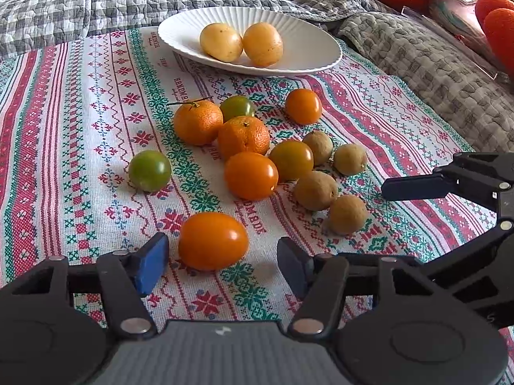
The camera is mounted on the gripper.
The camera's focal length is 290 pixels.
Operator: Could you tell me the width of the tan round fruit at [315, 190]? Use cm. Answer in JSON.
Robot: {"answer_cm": 2.6}
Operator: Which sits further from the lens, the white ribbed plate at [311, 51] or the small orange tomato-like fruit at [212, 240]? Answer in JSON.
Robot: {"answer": "white ribbed plate"}
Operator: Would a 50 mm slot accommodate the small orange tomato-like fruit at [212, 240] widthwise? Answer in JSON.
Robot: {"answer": true}
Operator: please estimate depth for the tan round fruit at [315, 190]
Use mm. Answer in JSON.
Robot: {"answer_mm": 180}
